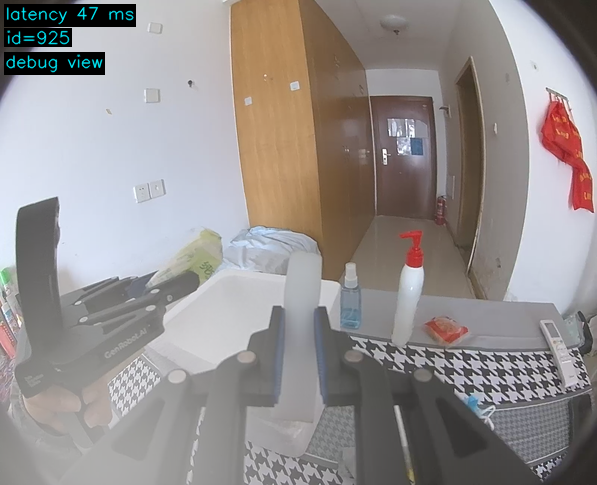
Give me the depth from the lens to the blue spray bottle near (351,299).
15.6 inches
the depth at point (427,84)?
93.8 inches
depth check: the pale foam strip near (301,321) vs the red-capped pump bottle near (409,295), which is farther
the red-capped pump bottle
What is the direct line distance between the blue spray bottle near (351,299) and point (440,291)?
65.0 inches
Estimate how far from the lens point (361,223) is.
104.4 inches
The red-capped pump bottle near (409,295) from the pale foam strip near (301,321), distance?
9.9 inches
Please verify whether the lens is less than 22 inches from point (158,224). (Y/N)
N
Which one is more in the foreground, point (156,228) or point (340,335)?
point (340,335)
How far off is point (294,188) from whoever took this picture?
56.8 inches
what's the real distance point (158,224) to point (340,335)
47.7 inches
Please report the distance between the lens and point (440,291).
63.8 inches
